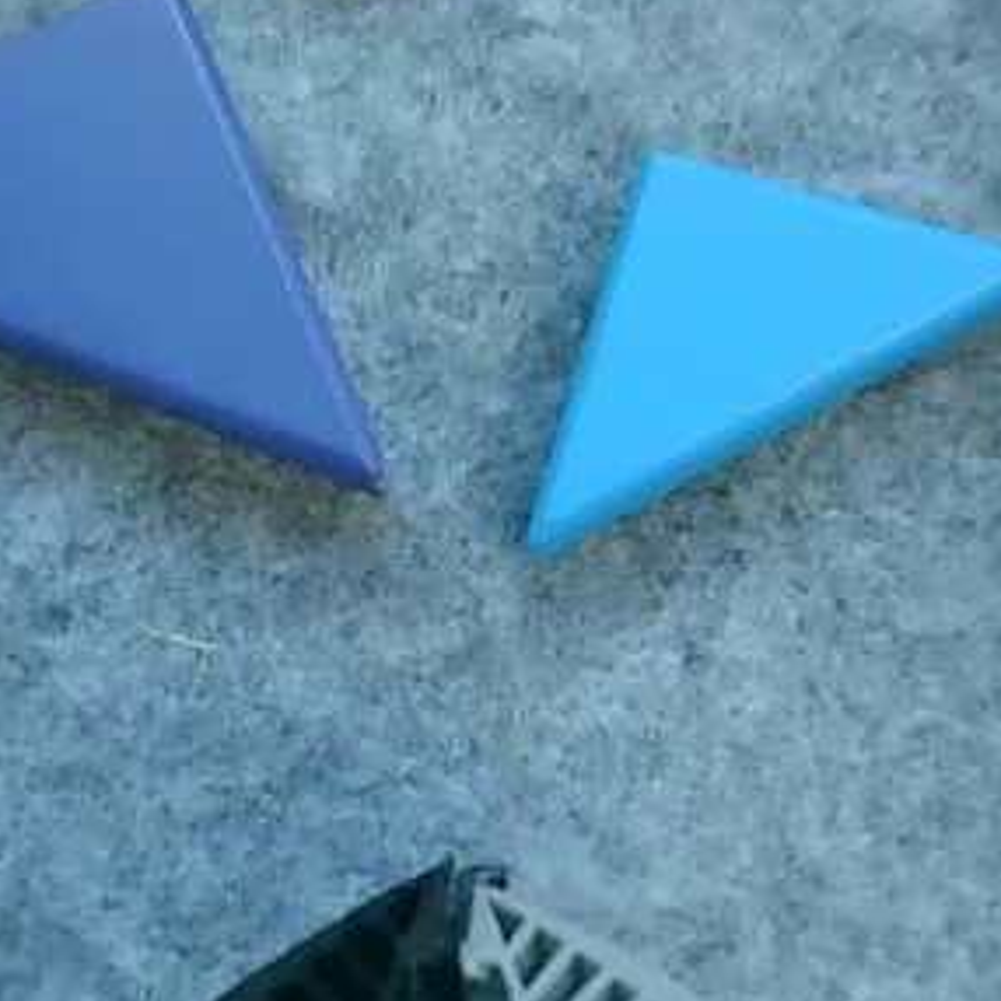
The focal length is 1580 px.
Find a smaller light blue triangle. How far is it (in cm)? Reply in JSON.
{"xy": [757, 299], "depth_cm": 12.6}
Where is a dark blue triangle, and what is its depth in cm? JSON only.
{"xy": [57, 194], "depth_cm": 13.0}
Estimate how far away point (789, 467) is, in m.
0.13
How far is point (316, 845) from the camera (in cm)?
13.4
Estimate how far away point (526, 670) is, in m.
0.13
